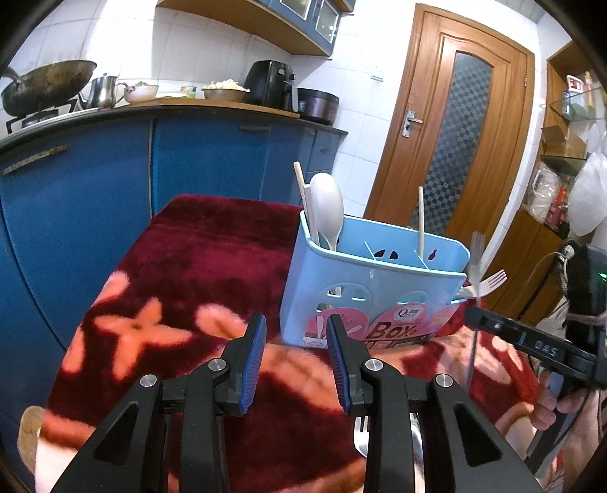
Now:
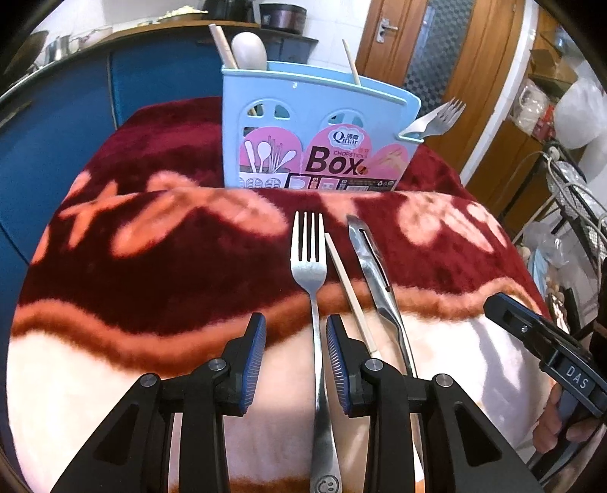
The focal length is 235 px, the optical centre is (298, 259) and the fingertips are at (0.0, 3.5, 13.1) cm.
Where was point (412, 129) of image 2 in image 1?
[462, 294]
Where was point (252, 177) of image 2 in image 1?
[315, 341]
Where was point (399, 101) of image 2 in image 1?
[459, 276]
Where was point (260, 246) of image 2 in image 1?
[328, 422]
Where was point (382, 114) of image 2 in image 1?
[442, 290]
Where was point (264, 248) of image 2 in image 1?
[332, 424]
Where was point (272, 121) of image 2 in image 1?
[348, 302]
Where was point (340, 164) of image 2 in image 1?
[397, 331]
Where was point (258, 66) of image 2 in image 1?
[333, 225]
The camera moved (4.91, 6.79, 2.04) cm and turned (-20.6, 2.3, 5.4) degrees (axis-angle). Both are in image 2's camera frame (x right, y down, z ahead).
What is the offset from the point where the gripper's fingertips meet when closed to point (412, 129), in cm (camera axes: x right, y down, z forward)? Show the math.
In image 1: (462, 294)
Lens distortion: too large to triangulate
Depth by eye ≈ 19.6 cm
Right of the camera ≈ 12.0 cm
Down from the camera ≈ -13.7 cm
From the fingertips = (right, down, depth) − fingertips = (12.0, -13.7, 19.6) − (0.0, 3.5, 13.1) = (12.0, -17.2, 6.5) cm
Would closing now pinch that exact spot? no
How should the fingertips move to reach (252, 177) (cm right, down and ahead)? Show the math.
In image 1: (315, 341)
Lens distortion: too large to triangulate
Depth by eye ≈ 19.1 cm
Right of the camera ≈ -3.9 cm
Down from the camera ≈ -7.1 cm
From the fingertips = (right, down, depth) − fingertips = (-3.9, -7.1, 19.1) − (0.0, 3.5, 13.1) = (-3.9, -10.6, 6.0) cm
Would closing now pinch that exact spot? no
